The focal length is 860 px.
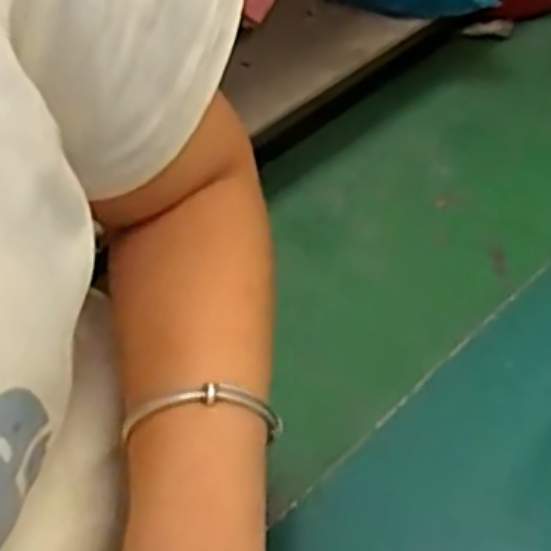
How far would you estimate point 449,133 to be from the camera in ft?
4.30

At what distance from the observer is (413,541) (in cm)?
36.9

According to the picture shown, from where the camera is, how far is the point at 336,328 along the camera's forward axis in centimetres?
125.3

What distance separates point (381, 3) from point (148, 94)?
3.269 ft

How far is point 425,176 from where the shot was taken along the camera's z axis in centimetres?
129.3

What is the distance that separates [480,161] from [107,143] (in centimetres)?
105.2

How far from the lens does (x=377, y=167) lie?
1327mm

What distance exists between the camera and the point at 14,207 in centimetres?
23.4

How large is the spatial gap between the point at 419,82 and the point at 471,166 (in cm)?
20.5

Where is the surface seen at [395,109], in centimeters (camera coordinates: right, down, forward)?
(19.7, -27.4, 138.0)

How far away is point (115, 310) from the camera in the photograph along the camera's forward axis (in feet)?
1.23

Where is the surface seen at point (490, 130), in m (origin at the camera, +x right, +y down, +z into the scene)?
(0.340, -0.230, 1.319)

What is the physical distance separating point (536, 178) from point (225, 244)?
98.5 centimetres

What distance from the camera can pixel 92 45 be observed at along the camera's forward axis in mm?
265

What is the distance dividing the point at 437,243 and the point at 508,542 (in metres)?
0.92

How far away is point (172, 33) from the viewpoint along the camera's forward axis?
12.04 inches

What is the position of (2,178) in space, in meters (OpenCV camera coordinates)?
(-0.070, -0.026, 0.230)

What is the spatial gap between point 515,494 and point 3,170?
258mm
